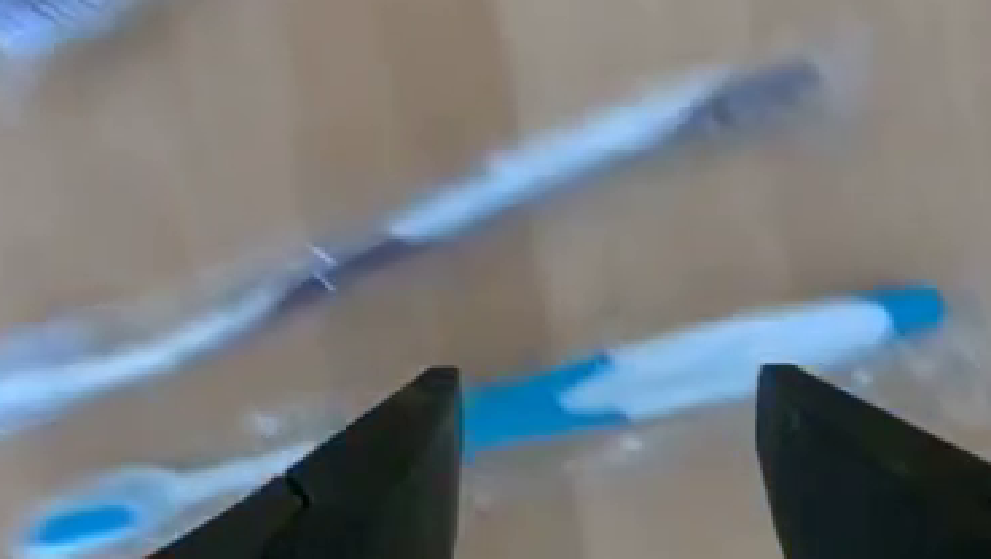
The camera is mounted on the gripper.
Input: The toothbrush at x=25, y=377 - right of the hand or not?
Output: No
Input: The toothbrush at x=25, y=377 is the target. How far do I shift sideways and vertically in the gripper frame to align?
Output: Go 11.9cm to the left and 3.6cm down.
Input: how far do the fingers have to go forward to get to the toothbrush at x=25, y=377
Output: About 6.9cm, forward only.
